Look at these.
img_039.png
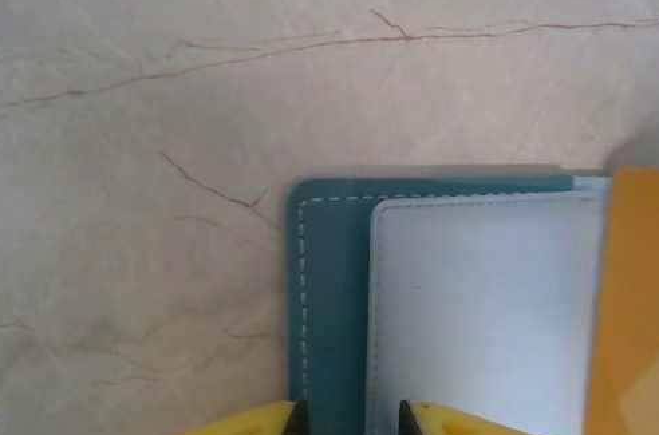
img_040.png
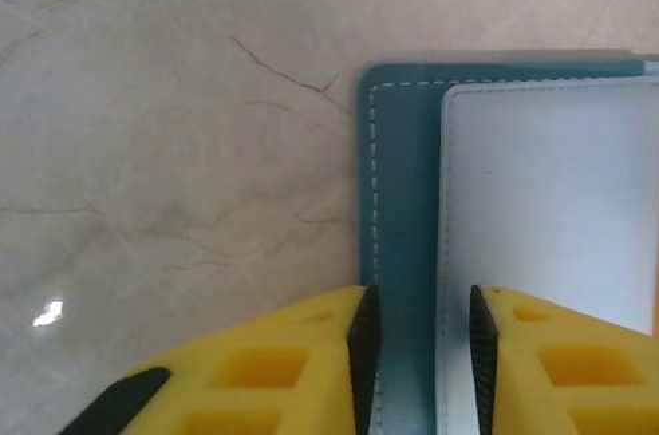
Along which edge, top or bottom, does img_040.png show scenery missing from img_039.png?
Bottom.
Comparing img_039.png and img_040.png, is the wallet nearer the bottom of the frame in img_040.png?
No.
